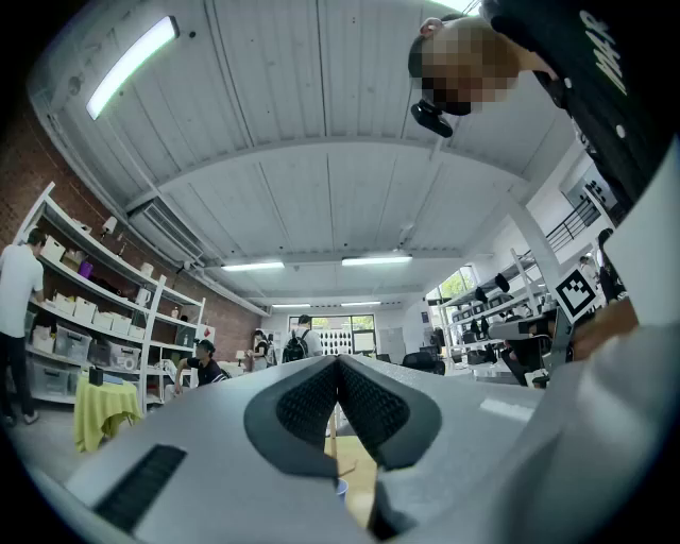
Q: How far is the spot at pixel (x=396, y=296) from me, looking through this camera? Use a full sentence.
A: The range from the camera to the spot at pixel (x=396, y=296) is 5.46m.
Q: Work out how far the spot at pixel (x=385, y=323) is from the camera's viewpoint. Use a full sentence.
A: In this image, the depth of the spot at pixel (x=385, y=323) is roughly 5.88m.
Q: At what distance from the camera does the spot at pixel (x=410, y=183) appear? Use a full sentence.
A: In camera coordinates, the spot at pixel (x=410, y=183) has a depth of 1.76m.
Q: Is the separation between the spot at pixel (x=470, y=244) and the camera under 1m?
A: no
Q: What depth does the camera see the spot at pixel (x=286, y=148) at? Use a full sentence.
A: The camera is separated from the spot at pixel (x=286, y=148) by 1.20m.
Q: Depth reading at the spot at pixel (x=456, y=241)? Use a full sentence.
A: The camera is separated from the spot at pixel (x=456, y=241) by 2.81m.
